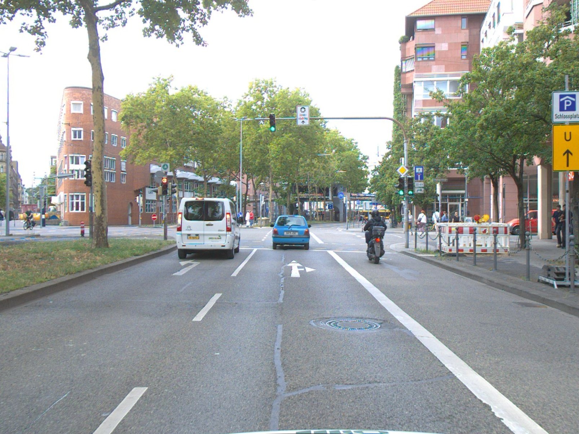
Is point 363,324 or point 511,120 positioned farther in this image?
point 511,120

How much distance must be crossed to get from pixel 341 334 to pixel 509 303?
4280 millimetres

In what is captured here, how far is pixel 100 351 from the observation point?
21.6 ft

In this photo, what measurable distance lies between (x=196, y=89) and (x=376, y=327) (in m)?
65.3

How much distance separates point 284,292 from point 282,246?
1463cm

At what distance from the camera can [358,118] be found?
89.5ft

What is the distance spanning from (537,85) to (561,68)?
286cm

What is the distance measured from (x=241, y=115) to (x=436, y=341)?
62.0 metres

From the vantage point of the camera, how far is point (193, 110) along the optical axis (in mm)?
69304

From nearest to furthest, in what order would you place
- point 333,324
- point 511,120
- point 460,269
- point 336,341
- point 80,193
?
1. point 336,341
2. point 333,324
3. point 460,269
4. point 511,120
5. point 80,193

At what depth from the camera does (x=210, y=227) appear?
61.8 ft

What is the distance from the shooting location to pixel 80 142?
7859cm

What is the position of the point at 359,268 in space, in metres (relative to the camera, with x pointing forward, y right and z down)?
(16.73, 2.02, 1.40)

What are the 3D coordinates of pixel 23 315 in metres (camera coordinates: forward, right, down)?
(8.83, -3.94, 1.39)

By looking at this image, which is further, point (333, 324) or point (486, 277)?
point (486, 277)

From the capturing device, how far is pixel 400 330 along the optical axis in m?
7.84

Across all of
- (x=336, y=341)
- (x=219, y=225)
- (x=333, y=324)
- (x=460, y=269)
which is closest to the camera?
(x=336, y=341)

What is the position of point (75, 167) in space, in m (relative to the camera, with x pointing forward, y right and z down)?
(78.50, -28.33, -6.28)

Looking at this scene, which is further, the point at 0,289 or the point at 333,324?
the point at 0,289

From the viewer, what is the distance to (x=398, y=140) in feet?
189

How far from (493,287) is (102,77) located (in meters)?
13.9

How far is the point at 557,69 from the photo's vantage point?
14.6 metres

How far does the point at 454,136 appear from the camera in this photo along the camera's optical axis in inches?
965
